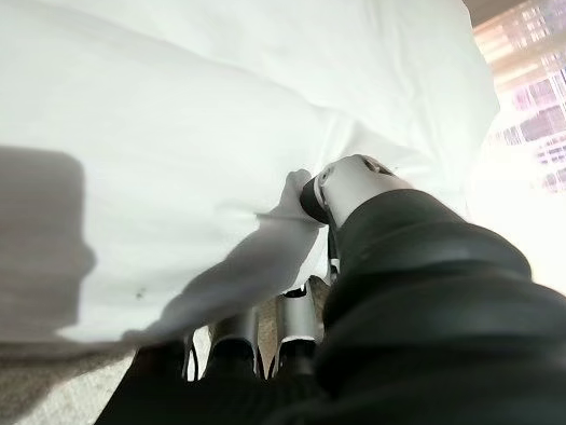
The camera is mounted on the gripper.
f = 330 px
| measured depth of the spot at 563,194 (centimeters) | 206 |
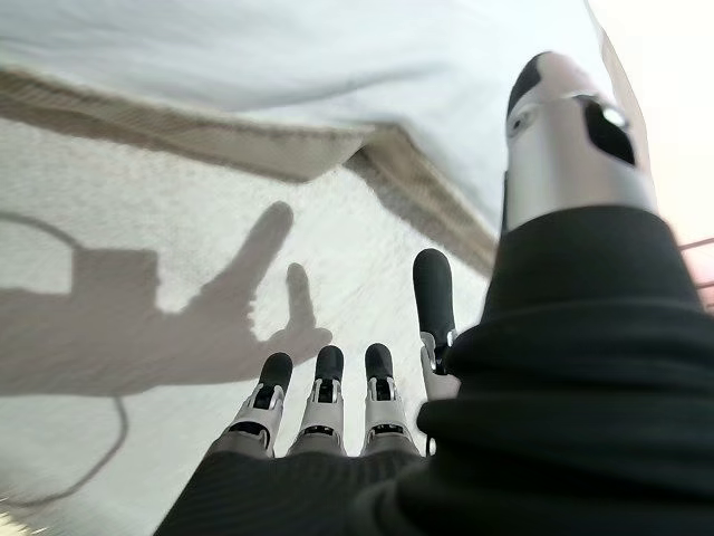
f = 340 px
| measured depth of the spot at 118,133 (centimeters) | 17 |
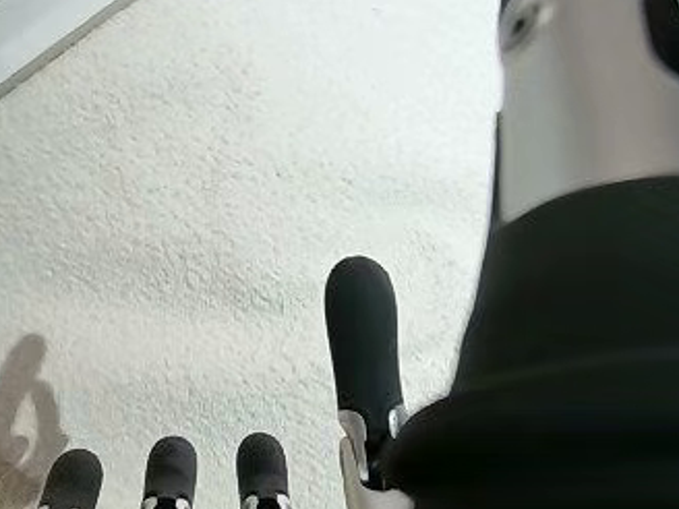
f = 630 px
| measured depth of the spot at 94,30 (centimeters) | 35 |
